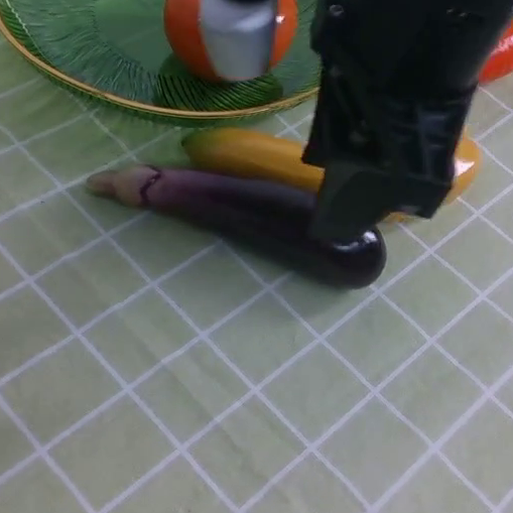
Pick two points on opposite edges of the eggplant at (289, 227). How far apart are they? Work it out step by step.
Actual size ≈ 15.0 cm
Opposite edges: (132, 166), (385, 265)
Size in pixels = √((385 − 132)² + (265 − 166)²) = 272 px
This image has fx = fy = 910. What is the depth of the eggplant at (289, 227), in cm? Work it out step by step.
Distance from the camera = focal length × actual size / size in pixels = 910 × 15.0 / 272 = 50.2 cm
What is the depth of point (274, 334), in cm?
48.8
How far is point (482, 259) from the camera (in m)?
0.557
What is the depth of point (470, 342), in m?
0.514
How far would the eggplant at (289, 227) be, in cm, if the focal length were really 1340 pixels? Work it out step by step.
Distance from the camera = focal length × actual size / size in pixels = 1340 × 15.0 / 272 = 73.9 cm
